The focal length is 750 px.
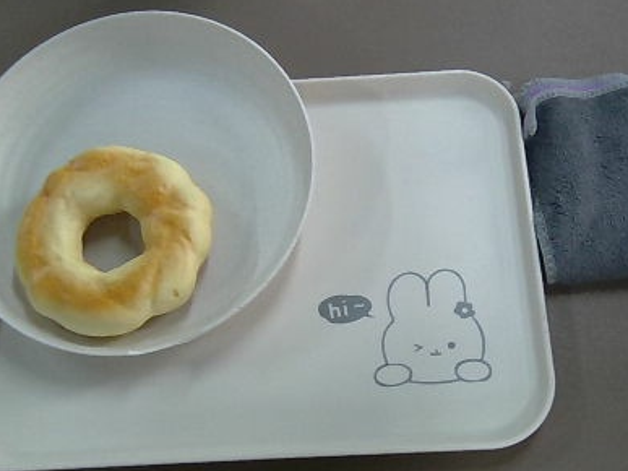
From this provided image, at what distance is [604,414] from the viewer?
1.181 ft

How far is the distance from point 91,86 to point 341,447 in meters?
0.255

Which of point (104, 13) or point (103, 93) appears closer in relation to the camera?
point (103, 93)

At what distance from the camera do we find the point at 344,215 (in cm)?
42.1

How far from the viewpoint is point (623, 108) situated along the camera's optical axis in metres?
0.421

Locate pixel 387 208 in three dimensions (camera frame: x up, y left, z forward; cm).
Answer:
(1.5, -4.1, 42.0)

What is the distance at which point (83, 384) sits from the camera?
39.6cm

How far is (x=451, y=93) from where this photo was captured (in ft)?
1.462

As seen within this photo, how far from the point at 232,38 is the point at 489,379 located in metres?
0.234

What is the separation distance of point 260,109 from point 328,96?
1.76 inches

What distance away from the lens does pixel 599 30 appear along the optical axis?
1.505 feet

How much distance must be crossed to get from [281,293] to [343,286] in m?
0.033

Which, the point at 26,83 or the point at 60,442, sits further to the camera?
the point at 26,83

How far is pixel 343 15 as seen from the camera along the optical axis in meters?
0.484

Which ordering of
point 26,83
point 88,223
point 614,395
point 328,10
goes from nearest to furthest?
1. point 614,395
2. point 88,223
3. point 26,83
4. point 328,10

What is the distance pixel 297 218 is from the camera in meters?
0.398

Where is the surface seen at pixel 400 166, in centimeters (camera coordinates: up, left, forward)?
(3.9, -4.9, 43.1)

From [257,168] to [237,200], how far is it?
2.2 cm

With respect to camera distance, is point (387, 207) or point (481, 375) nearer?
point (481, 375)

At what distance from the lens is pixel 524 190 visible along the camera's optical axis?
403 mm

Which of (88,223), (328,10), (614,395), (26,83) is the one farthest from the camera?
(328,10)

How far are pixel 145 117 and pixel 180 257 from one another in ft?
0.348

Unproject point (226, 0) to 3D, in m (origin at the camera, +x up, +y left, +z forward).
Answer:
(0.150, 0.056, 0.498)
